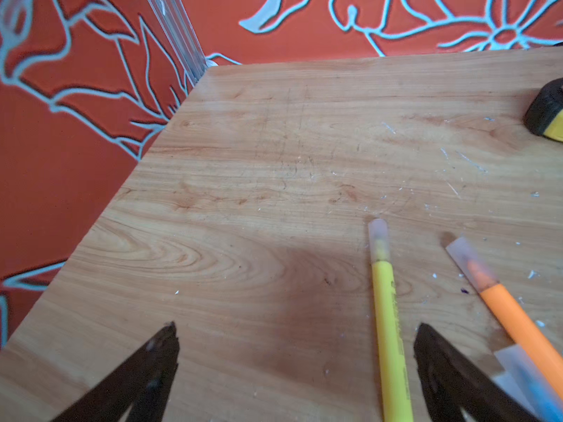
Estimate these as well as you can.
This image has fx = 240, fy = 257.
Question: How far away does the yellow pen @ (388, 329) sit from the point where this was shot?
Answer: about 15.8 centimeters

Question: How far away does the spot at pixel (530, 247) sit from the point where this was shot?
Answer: about 17.3 centimeters

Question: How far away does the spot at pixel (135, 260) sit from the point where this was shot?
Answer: about 25.2 centimeters

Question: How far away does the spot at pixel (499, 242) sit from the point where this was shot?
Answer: about 18.0 centimeters

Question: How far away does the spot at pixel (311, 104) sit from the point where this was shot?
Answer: about 32.3 centimeters

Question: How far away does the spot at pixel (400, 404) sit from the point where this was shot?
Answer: about 13.8 centimeters

